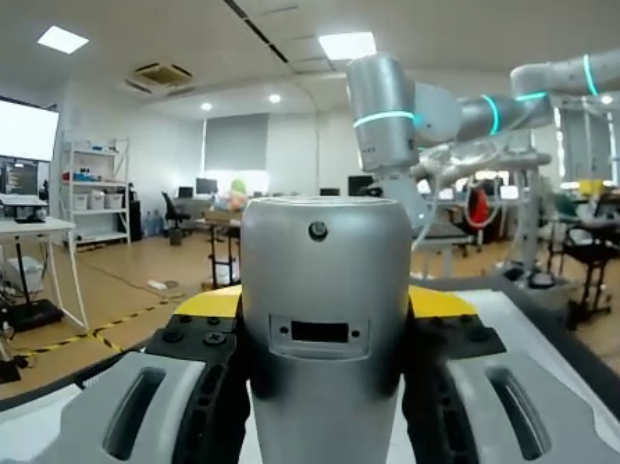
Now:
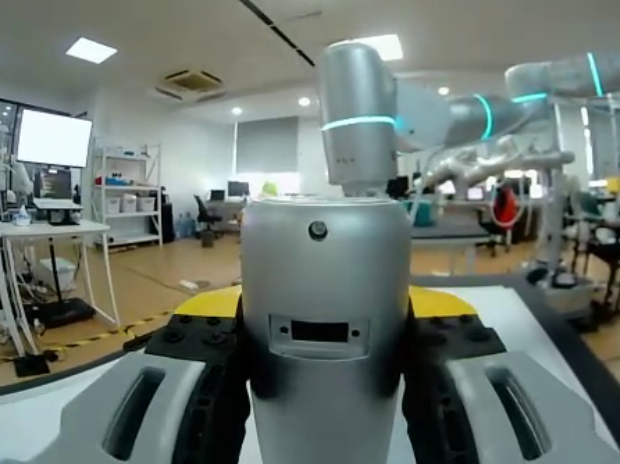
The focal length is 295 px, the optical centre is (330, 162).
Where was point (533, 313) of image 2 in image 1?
[524, 313]
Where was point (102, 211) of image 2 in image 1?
[69, 208]
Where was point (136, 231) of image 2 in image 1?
[104, 229]
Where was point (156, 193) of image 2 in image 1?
[124, 190]
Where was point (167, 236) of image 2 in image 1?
[135, 235]
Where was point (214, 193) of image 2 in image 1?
[182, 190]
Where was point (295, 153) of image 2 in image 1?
[264, 151]
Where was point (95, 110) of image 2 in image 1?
[64, 102]
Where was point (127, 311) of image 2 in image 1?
[95, 314]
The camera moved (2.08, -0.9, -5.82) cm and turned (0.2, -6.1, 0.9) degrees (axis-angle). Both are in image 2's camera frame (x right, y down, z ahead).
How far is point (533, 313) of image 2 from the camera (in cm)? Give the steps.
Match in image 1: (524, 313)
Lens distortion: too large to triangulate
Depth by eye ~ 41.2 cm
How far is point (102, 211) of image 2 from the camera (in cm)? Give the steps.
Match in image 1: (69, 208)
Lens distortion: too large to triangulate
Depth by eye ~ 328.1 cm
